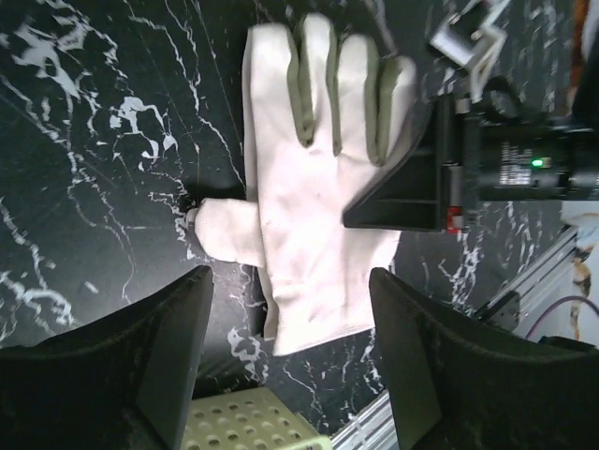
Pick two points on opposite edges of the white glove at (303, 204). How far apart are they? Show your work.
Actual size ≈ 24.8 cm
Opposite edges: (266, 336), (352, 36)
Size in pixels = sqrt((352 - 266)^2 + (336 - 36)^2) = 312 px
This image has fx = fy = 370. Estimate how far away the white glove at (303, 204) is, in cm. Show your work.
Distance = focal length * actual size / size in pixels = 370 * 24.8 / 312 = 29.4 cm
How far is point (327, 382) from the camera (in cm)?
38.8
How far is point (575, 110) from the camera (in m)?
0.226
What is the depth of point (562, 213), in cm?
66.3
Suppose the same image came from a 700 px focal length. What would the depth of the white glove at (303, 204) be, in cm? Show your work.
Distance = focal length * actual size / size in pixels = 700 * 24.8 / 312 = 55.6 cm
